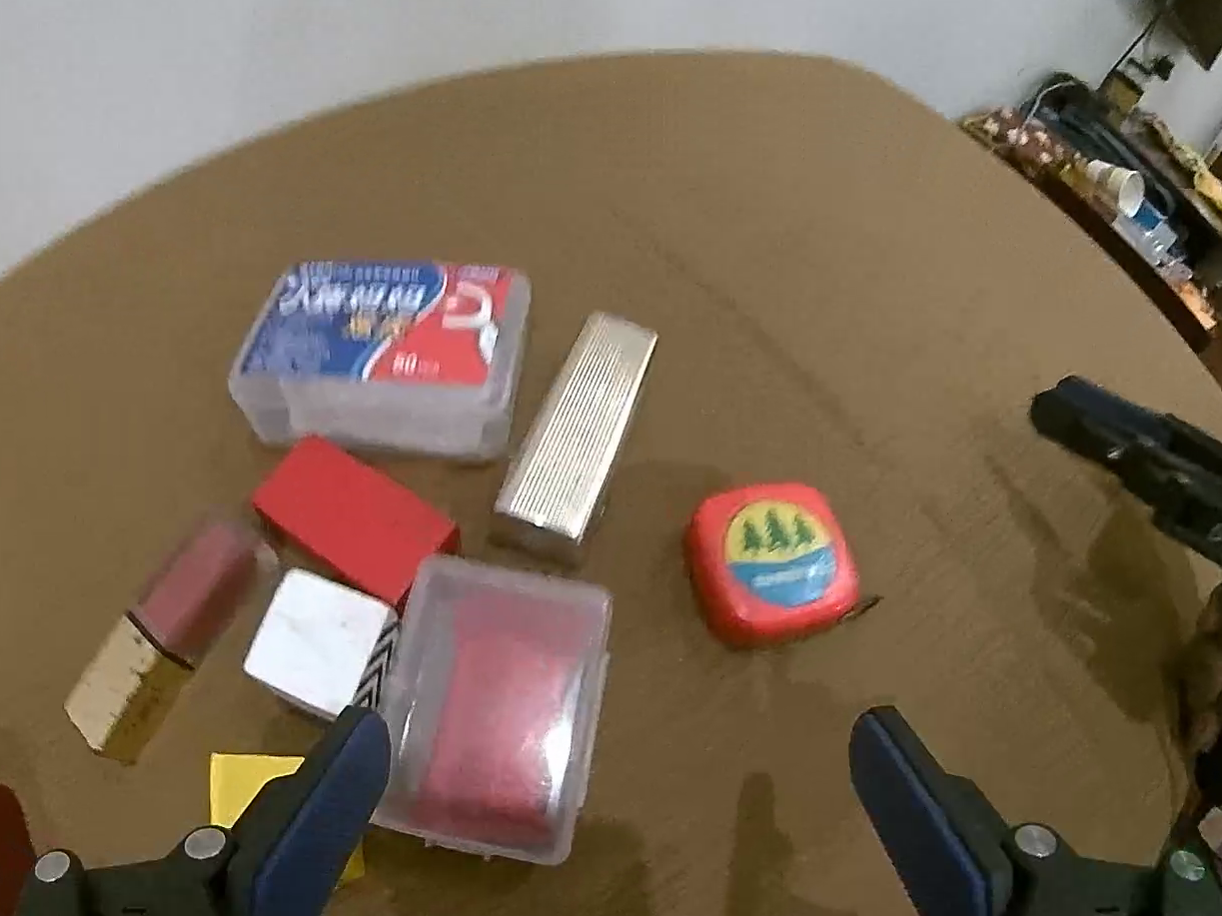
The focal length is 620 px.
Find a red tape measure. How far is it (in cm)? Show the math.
Pixel: (771, 561)
Edges: (750, 485), (791, 639)
Apparent size = √((791 - 750)² + (639 - 485)²) = 159 px
True size ≈ 4.3 cm
Depth = focal length × true size / apparent size = 620 × 4.3 / 159 = 16.8 cm
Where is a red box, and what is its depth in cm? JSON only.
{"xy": [355, 519], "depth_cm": 14.9}
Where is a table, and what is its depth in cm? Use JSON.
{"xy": [824, 215], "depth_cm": 26.8}
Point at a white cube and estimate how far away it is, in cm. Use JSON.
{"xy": [315, 644], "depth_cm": 12.4}
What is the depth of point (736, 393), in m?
0.20
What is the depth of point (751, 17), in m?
0.39
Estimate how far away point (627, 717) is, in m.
0.15
